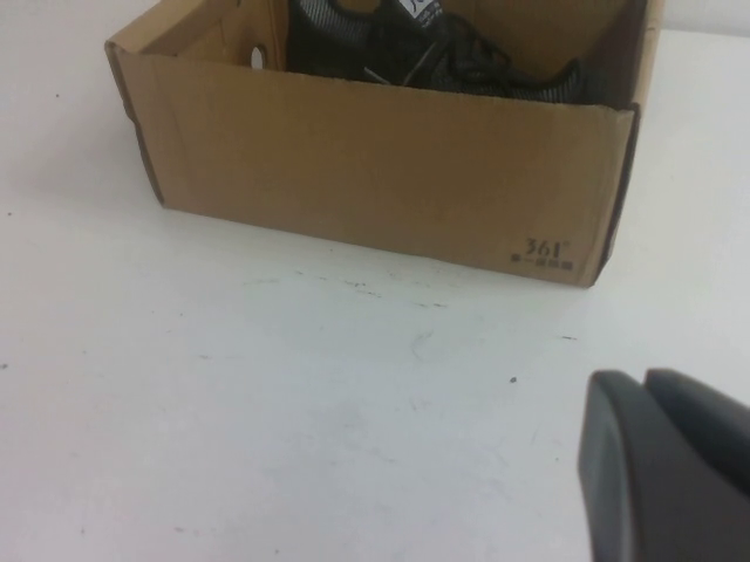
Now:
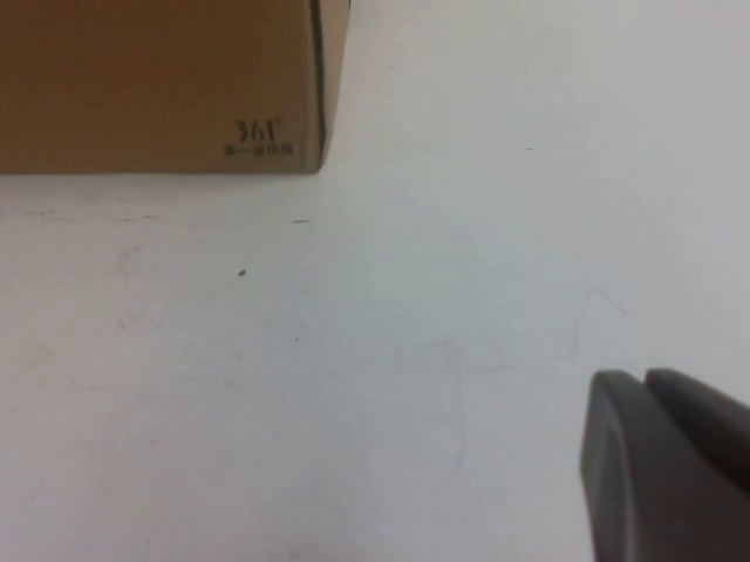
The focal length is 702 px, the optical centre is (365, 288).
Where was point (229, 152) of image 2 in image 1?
[514, 259]
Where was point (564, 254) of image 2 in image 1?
out of view
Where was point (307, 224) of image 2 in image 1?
[574, 343]
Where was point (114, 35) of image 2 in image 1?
[447, 160]
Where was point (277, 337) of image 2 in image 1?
[535, 451]
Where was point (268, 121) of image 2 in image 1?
[557, 243]
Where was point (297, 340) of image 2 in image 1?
[552, 458]
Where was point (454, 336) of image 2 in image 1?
hidden
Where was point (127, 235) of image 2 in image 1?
[421, 321]
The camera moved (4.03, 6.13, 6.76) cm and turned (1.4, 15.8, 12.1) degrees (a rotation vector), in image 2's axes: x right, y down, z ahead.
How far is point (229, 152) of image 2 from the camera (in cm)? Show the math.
Match in image 1: (514, 259)
Lens distortion: small
Corrected for the turn = (514, 259) rotated by (-1.4, -15.8, -12.1) degrees = (312, 267)
Parallax in y = 267 - 152 = 115 px
Pixels from centre = 267 - 288 = -21 px
Depth = (focal length * move down - pixels from centre * move ahead) / parallax = (702 * 6.13 - (-21) * 6.76) / 115 = (4303.26 - (-141.96)) / 115 = 4445.22 / 115 = 38.7 cm
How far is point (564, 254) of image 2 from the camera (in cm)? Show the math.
Match in image 1: out of view, so can't triangulate
Estimated depth ~ 34.7 cm
